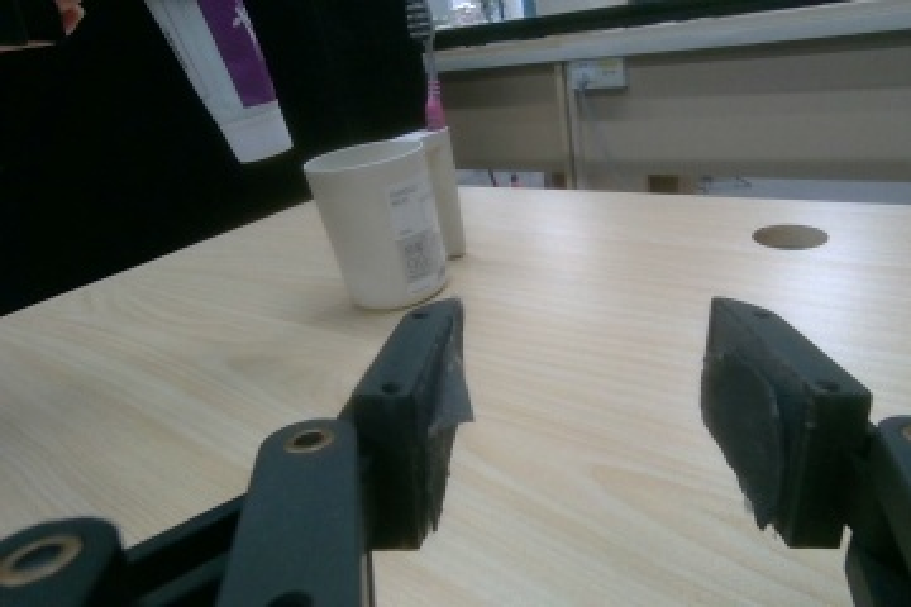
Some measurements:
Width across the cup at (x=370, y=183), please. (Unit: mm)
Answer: That'd be about 68 millimeters.
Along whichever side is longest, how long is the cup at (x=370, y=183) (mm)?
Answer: Around 116 millimeters, longest side.
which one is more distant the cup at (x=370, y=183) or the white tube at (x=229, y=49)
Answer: Looks like the cup.
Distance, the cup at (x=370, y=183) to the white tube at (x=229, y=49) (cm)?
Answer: 9.8 centimeters
